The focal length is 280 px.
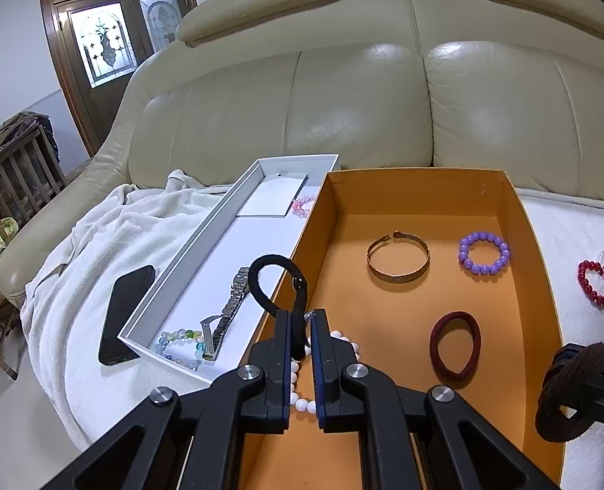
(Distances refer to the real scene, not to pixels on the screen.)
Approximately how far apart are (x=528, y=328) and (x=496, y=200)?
14.9cm

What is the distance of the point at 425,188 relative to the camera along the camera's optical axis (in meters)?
0.276

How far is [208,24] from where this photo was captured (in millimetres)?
521

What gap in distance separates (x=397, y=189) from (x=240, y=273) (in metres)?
0.190

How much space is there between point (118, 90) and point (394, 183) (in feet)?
10.070

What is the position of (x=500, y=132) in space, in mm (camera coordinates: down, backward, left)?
(-169, -317, -298)

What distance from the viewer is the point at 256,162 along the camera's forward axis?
43.6 centimetres

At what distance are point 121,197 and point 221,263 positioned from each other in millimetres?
456

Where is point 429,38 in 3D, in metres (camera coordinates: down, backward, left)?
(-0.412, -0.403, -0.256)

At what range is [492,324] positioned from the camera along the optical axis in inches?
7.31

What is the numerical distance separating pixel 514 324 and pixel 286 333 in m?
0.202

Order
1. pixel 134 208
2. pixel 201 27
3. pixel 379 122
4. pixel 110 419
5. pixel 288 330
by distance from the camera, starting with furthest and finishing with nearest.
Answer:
pixel 201 27 > pixel 134 208 > pixel 379 122 > pixel 110 419 > pixel 288 330

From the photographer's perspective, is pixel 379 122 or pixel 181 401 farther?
pixel 379 122

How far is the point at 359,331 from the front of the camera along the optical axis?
0.219 m

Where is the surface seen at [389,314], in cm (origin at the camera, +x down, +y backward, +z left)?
(5.8, -22.1, -7.3)

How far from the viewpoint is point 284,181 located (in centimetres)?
42.4

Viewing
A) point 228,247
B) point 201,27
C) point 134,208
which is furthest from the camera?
point 201,27

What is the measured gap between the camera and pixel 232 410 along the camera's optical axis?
0.063m

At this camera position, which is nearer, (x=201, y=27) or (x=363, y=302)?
(x=363, y=302)

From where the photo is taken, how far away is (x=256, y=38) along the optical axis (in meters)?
0.519

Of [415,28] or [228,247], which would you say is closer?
[228,247]

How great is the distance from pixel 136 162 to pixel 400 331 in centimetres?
70.3

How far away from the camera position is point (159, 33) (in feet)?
7.540
